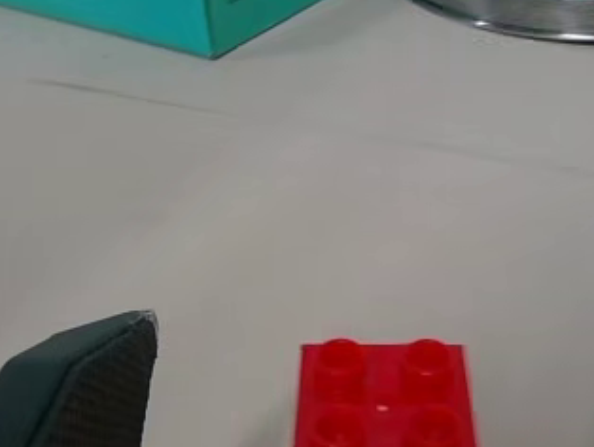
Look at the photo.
What's the range from the camera to point (396, 169)?
Options: 16.4 centimeters | 23.5 centimeters | 11.4 centimeters
23.5 centimeters

What's the range from the camera to point (69, 59)?
Options: 21.1 centimeters | 32.7 centimeters
32.7 centimeters

What's the range from the camera to point (201, 144)?
Options: 54.1 centimeters | 25.9 centimeters
25.9 centimeters

What's the range from the camera to point (343, 114)?
Options: 26.8 centimeters | 12.9 centimeters
26.8 centimeters

What's the range from the camera to point (67, 107)?
Options: 29.0 centimeters | 17.0 centimeters
29.0 centimeters

What's the range from the camera to point (570, 33)?
Options: 66.6 centimeters | 142.2 centimeters | 31.2 centimeters | 14.6 centimeters
31.2 centimeters

What's the distance between point (396, 169) and point (570, 33)?
Options: 38.9 centimeters | 7.5 centimeters | 13.0 centimeters | 22.5 centimeters
13.0 centimeters

